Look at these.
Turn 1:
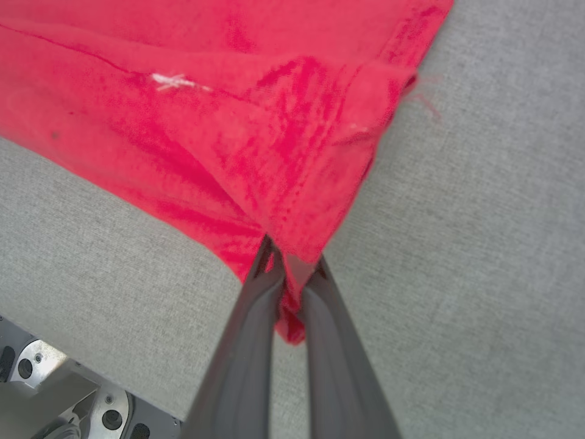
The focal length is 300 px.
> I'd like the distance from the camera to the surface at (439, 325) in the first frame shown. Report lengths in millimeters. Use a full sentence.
The picture puts the surface at (439, 325) in the first frame shown at a depth of 143 mm.
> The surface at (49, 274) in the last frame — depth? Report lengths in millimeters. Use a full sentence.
Along the camera's viewing axis, the surface at (49, 274) in the last frame is 169 mm out.
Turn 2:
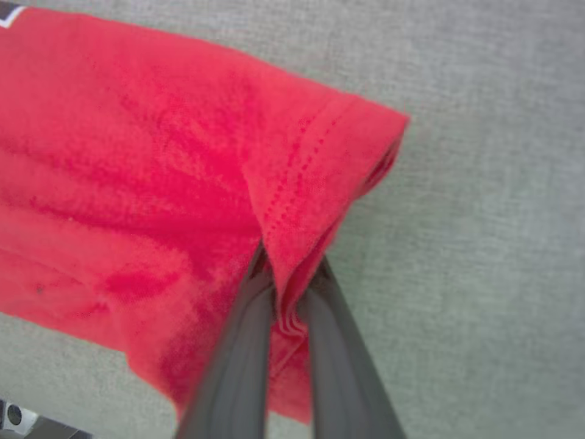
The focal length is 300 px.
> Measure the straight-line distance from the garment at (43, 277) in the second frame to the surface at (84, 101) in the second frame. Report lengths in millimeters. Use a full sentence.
The vector from the garment at (43, 277) in the second frame to the surface at (84, 101) in the second frame has a length of 75 mm.
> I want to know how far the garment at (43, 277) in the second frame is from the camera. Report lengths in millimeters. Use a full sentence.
The camera sees the garment at (43, 277) in the second frame at a depth of 120 mm.
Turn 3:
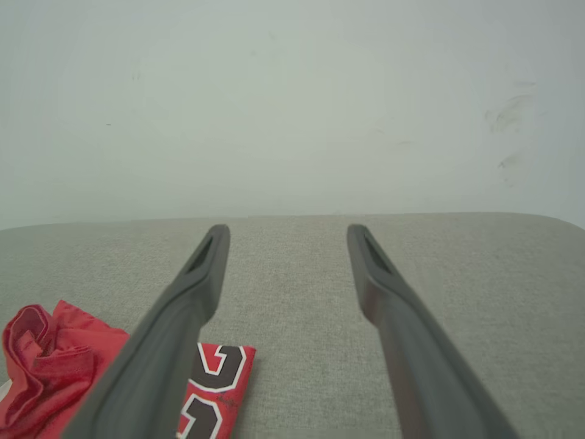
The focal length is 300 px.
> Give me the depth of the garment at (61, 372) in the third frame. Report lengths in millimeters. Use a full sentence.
The picture puts the garment at (61, 372) in the third frame at a depth of 202 mm.
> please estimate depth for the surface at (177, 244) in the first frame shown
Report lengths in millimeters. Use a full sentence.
From where the picture was taken, the surface at (177, 244) in the first frame shown is about 155 mm away.
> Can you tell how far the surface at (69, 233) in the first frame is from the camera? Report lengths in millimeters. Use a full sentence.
From the lens, the surface at (69, 233) in the first frame is about 163 mm away.
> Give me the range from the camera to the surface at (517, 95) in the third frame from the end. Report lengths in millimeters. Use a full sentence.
The surface at (517, 95) in the third frame from the end sits 138 mm from the camera.
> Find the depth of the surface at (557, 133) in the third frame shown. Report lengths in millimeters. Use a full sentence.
Along the camera's viewing axis, the surface at (557, 133) in the third frame shown is 559 mm out.
